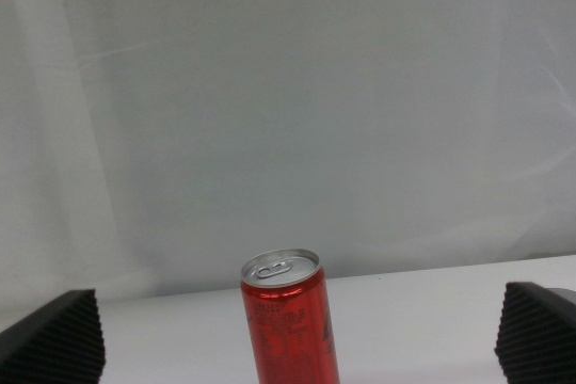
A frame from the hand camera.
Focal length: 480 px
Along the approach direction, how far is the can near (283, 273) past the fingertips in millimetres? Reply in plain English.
Estimated 169 millimeters.
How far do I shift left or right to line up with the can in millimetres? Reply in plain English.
Probably 7 millimeters left.
